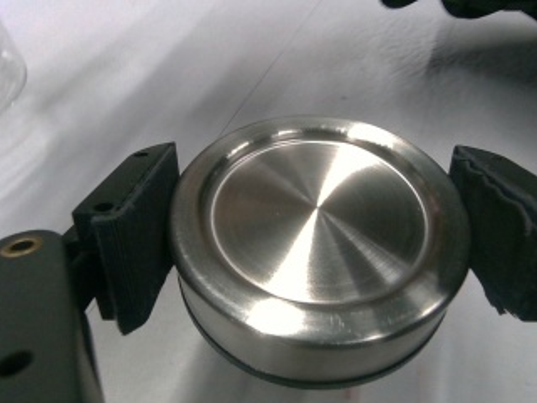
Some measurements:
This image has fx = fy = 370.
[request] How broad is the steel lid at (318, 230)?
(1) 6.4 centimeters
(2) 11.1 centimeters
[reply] 1
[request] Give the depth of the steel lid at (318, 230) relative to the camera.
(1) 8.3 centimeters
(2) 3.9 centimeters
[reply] 1
